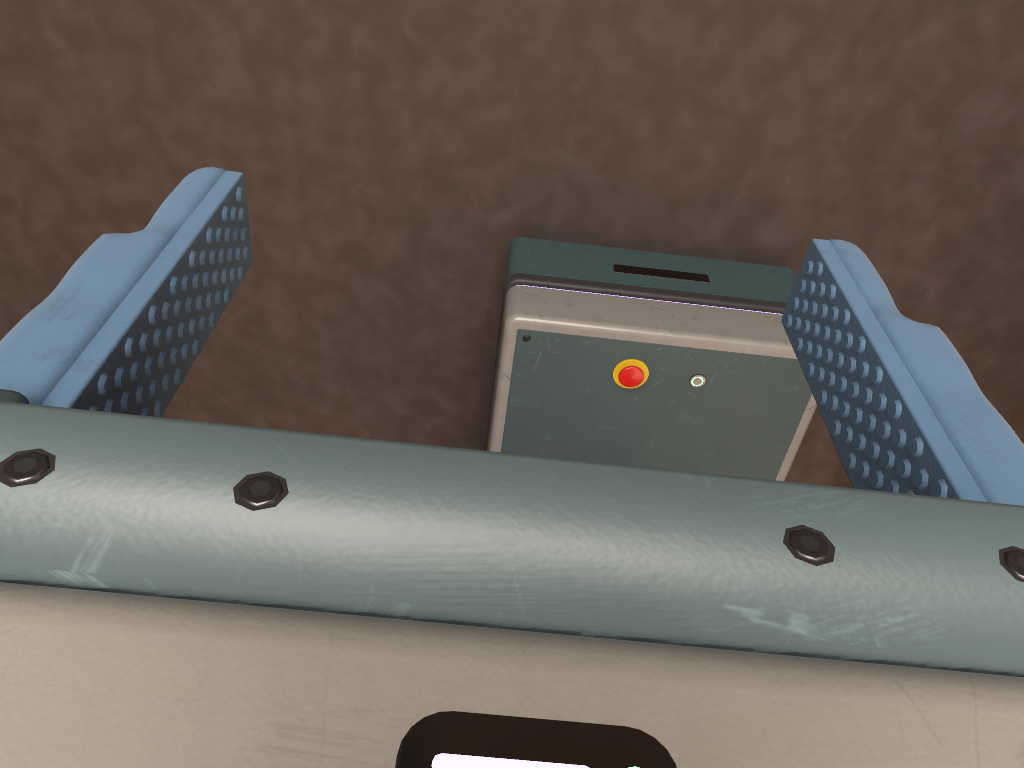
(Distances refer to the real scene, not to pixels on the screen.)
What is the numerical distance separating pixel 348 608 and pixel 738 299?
3.611 feet

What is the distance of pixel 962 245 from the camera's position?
3.994 ft

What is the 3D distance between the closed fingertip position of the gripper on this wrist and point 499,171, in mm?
1048

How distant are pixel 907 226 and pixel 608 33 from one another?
0.542m

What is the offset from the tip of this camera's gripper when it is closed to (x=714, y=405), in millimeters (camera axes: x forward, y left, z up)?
(929, -274, -57)

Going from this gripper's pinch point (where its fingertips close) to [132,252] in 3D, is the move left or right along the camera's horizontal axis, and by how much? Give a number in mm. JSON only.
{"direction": "left", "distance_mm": 62}

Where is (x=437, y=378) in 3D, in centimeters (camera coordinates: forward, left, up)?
(140.2, 13.1, 1.0)

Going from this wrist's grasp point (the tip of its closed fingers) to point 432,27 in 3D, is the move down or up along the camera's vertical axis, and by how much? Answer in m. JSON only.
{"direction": "up", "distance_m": 0.445}

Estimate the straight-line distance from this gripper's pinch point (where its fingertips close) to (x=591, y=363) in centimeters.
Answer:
89.9

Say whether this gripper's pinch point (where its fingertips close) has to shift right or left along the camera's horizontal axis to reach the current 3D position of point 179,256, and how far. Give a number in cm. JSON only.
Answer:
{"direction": "left", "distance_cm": 5.6}

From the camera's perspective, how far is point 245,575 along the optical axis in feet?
0.211

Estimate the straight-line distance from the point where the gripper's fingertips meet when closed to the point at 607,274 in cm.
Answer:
98.5

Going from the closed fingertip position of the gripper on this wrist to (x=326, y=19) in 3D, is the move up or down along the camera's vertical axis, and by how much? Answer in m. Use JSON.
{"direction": "up", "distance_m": 0.454}

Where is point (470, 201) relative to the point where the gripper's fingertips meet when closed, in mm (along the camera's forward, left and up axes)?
(1039, 65, 248)

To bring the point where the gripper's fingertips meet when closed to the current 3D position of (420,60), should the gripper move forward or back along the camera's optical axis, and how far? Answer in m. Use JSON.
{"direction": "forward", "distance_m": 0.918}

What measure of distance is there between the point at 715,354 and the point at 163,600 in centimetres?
102.2

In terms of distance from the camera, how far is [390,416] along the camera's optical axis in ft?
4.782

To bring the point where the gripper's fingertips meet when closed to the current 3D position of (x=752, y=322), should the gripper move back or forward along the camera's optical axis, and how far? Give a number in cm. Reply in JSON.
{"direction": "forward", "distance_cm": 90.7}

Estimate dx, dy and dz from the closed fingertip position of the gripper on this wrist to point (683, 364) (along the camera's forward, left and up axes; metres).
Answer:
(0.889, -0.223, -0.002)

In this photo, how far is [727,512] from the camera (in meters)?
0.076
